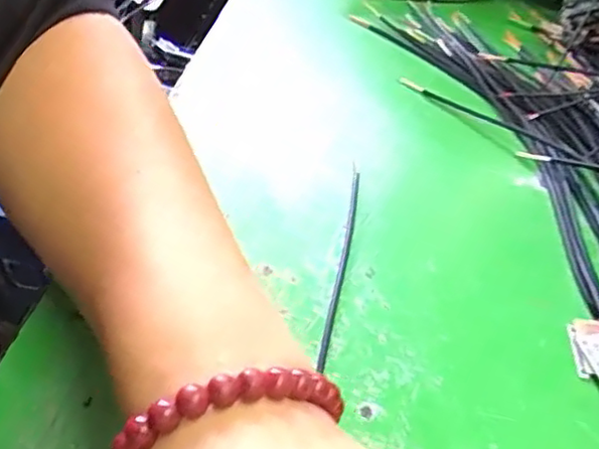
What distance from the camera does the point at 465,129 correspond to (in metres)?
0.377

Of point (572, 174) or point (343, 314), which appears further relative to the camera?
point (572, 174)

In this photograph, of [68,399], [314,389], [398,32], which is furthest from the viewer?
[398,32]

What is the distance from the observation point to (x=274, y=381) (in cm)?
16.5

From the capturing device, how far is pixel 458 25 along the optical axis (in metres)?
0.449

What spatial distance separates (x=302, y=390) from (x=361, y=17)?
34.2 centimetres

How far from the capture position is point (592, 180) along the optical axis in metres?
0.330

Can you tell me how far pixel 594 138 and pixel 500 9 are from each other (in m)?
0.157

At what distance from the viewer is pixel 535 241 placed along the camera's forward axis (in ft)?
1.021

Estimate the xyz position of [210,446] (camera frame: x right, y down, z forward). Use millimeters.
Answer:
(-21, 52, 152)

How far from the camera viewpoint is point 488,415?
9.71 inches

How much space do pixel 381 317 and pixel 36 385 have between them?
0.454 feet

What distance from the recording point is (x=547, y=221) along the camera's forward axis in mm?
320

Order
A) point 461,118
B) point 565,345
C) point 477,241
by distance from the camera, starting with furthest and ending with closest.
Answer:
point 461,118
point 477,241
point 565,345

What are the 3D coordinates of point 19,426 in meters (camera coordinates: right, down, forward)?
(-0.100, 0.072, 0.230)

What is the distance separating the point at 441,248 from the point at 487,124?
10.0 centimetres

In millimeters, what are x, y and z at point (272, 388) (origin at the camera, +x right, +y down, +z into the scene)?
(-7, 41, 166)

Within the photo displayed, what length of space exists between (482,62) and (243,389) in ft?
1.049

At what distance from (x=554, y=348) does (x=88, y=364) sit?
185 mm

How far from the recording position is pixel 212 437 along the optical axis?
0.503 feet

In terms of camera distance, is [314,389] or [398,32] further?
[398,32]

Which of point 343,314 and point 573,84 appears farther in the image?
point 573,84

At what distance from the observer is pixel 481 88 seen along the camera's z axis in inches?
15.83
